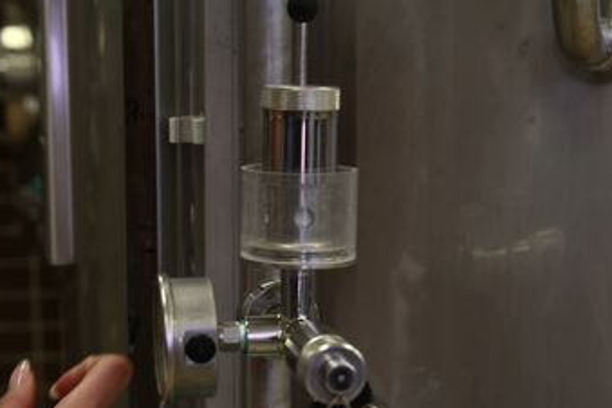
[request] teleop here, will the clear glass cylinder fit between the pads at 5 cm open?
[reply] no
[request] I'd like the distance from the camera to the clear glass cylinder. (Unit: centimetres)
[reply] 155
